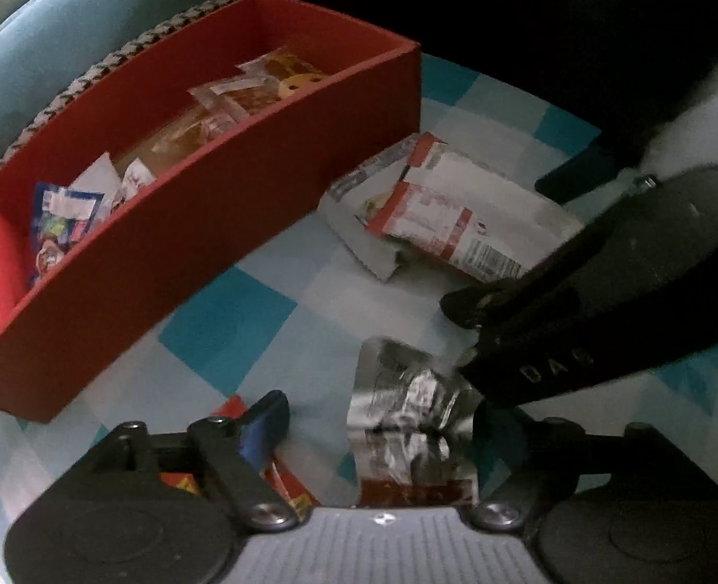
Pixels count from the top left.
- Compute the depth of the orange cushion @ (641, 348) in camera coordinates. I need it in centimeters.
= Not in this picture
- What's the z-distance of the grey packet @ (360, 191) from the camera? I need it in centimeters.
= 18.6
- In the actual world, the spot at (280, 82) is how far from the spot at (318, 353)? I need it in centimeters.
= 17.3
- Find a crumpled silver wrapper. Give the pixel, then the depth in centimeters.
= (407, 415), 13.3 centimeters
